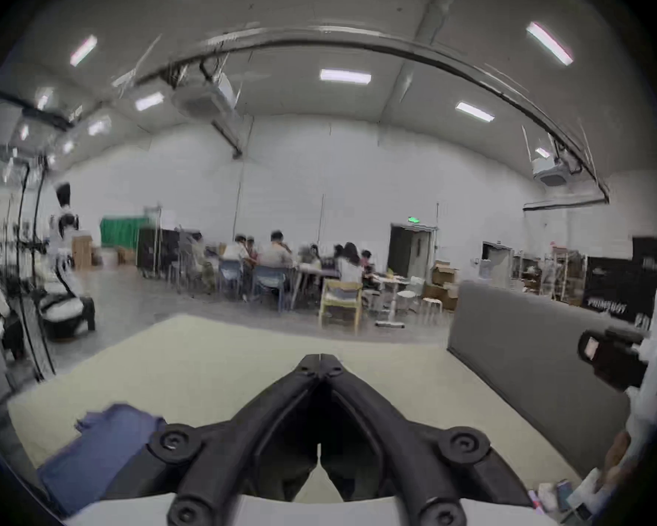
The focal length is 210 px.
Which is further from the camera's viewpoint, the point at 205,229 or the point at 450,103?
the point at 205,229

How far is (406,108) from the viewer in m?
4.917

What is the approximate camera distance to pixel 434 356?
1.192 meters

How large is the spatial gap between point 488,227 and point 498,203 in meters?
1.216

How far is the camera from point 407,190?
20.025 feet

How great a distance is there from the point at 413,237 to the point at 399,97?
458.8cm

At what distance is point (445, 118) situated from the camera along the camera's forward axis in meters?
4.869

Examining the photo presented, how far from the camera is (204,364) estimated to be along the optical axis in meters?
0.817

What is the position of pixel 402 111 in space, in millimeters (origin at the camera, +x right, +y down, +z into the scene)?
(2290, -4578, 5084)

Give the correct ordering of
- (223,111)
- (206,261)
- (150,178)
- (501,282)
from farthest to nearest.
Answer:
(501,282), (150,178), (206,261), (223,111)

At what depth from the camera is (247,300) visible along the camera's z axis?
12.331 ft

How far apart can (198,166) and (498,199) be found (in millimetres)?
11017

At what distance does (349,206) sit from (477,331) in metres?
5.464

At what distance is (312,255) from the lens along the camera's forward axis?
15.217 feet

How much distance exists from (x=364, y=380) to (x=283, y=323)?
2159mm

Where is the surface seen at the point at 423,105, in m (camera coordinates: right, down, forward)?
(2.784, -4.511, 4.568)

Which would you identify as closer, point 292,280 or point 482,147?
point 292,280

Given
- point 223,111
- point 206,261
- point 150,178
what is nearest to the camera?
point 223,111

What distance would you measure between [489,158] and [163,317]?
418.53 inches

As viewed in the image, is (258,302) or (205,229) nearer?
(258,302)

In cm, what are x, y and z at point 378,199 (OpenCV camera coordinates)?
(152.0, -191.5, 608.7)

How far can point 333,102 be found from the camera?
512.0 cm

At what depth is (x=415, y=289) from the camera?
14.491 feet
